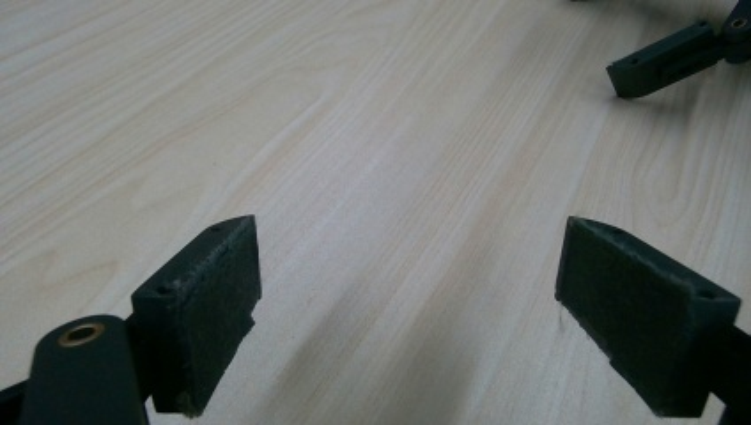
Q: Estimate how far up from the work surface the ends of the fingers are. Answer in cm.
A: Around 3.3 cm.
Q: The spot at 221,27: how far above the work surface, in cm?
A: Around 0.0 cm.
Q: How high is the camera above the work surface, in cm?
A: Around 13.1 cm.
